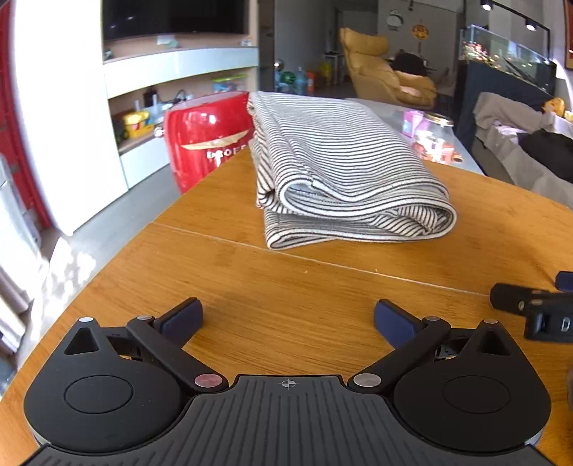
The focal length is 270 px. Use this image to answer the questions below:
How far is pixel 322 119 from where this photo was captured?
0.246 meters

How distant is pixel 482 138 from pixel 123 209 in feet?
7.836

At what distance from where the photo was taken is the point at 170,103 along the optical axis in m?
1.767

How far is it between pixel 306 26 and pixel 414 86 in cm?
268.0

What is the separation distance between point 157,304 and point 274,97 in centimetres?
23.0

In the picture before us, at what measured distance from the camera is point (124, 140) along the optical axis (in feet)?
4.421

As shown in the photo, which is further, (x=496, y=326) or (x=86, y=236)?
(x=86, y=236)

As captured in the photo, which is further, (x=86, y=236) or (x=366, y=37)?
(x=366, y=37)

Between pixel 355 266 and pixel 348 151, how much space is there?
99 millimetres

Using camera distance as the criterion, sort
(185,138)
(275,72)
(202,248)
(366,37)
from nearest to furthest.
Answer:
(202,248), (185,138), (366,37), (275,72)

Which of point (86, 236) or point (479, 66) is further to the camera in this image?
point (479, 66)

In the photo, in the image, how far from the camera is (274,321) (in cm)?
15.2

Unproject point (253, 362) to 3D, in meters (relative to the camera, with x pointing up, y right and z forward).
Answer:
(-0.068, -0.018, 0.130)

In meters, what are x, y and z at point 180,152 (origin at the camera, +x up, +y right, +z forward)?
(0.193, -0.251, 0.588)

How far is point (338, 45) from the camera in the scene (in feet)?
16.508

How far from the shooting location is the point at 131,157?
131.5cm

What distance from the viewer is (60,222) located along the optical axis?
101.9 cm

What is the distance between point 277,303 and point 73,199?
1.410 metres

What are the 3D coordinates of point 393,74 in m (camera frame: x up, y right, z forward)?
(1.316, 0.886, 1.834)

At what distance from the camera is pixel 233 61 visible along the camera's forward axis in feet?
6.356

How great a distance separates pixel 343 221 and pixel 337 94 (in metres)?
4.253

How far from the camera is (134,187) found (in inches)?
55.31

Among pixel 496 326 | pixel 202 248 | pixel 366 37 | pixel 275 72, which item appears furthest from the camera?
pixel 275 72
